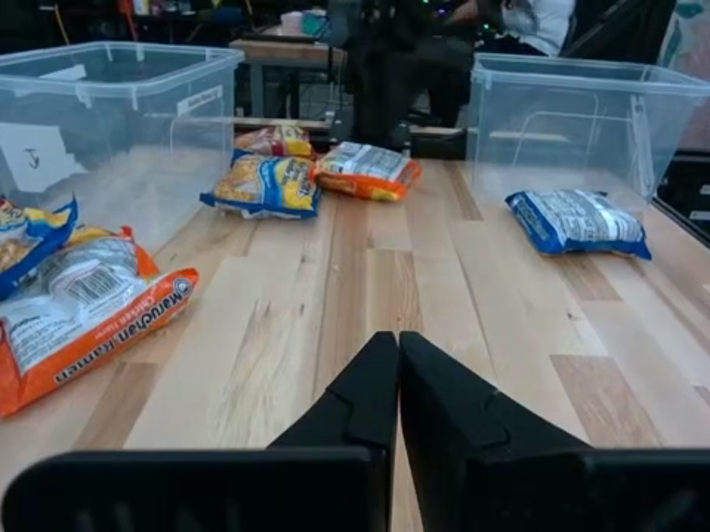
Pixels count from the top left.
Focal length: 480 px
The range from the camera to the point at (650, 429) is 0.296 metres.
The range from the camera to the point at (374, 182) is 0.561 metres.
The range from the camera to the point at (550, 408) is 0.308 metres.
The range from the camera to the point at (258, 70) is 2.249 metres.
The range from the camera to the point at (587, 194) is 0.545 metres.
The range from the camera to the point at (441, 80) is 0.507 metres.
